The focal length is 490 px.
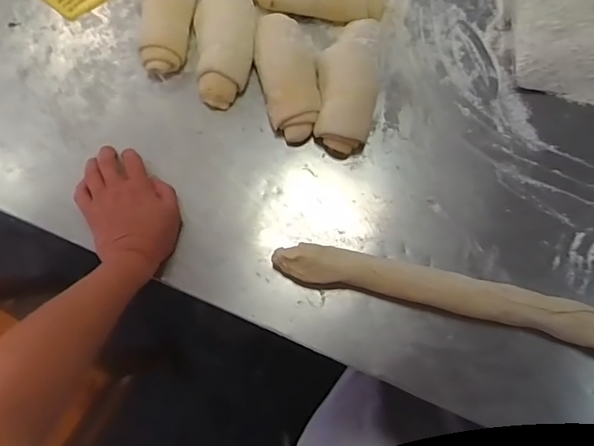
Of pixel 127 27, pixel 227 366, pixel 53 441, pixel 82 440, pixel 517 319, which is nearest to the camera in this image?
pixel 517 319

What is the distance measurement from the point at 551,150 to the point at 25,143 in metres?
0.675

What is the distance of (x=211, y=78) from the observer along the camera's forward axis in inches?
24.66

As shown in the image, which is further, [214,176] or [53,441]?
[53,441]

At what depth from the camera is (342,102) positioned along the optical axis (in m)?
0.619

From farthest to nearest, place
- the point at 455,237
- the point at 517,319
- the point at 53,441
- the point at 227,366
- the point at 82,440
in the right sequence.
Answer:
the point at 227,366, the point at 82,440, the point at 53,441, the point at 455,237, the point at 517,319

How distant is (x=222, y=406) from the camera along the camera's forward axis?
1295mm

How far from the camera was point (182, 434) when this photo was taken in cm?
125.9

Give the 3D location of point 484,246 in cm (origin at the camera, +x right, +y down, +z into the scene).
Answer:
(22.7, 2.8, 58.4)

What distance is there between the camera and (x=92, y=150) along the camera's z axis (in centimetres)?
62.1

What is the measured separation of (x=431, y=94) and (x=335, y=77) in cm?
13.8

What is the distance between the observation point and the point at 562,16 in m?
0.653

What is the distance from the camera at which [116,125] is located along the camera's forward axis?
2.126ft

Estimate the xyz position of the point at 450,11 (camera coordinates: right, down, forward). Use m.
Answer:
(0.222, -0.305, 0.697)

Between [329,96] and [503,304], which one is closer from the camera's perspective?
[503,304]

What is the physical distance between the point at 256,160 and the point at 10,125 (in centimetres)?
33.0

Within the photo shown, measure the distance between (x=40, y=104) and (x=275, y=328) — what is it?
1.422ft

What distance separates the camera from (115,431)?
118.1 centimetres

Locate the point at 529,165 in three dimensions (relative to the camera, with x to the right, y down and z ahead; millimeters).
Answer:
(297, -73, 614)

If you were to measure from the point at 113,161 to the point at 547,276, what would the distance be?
1.748 feet

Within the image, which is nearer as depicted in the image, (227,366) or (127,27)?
(127,27)

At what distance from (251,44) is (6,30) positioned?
0.354 meters

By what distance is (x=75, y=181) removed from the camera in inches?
24.02
